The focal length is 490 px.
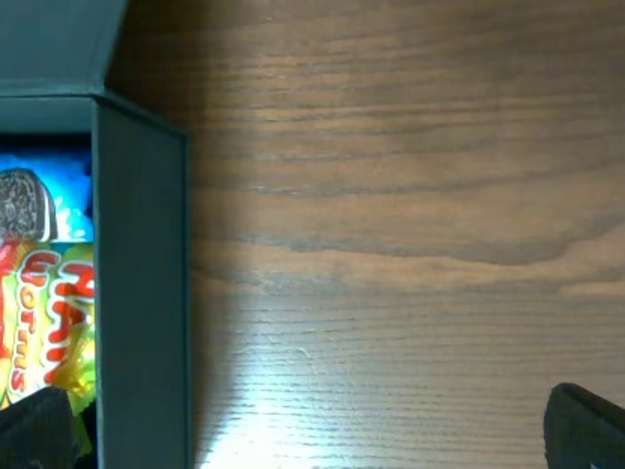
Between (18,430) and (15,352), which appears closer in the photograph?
(18,430)

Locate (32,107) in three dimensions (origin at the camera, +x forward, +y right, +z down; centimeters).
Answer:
(17.5, -10.2, -4.6)

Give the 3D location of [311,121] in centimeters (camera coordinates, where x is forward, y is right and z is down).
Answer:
(23.3, 0.0, -5.4)

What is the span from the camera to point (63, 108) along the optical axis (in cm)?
17.6

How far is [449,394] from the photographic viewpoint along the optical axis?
9.10 inches

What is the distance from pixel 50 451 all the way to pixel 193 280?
15.9 cm

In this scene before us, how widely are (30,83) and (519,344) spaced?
0.740 ft

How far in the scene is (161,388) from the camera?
0.694 feet

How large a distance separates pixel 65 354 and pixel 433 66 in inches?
8.37

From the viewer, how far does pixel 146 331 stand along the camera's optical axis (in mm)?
197

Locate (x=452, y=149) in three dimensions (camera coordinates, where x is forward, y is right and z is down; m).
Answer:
(0.227, 0.065, -0.039)

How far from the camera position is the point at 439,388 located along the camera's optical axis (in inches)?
9.13

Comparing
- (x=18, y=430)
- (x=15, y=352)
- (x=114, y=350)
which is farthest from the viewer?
(x=15, y=352)

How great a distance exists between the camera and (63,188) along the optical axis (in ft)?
0.654

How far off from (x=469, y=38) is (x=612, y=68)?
0.063 m

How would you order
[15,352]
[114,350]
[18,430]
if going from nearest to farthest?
[18,430] < [114,350] < [15,352]

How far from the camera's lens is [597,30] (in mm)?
218

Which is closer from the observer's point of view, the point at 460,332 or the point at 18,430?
the point at 18,430

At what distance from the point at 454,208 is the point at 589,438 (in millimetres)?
155

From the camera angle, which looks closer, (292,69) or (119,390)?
(119,390)

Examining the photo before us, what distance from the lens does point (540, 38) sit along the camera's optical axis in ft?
0.724

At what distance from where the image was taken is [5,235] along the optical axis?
21.2cm

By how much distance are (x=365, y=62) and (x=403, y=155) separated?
0.047m
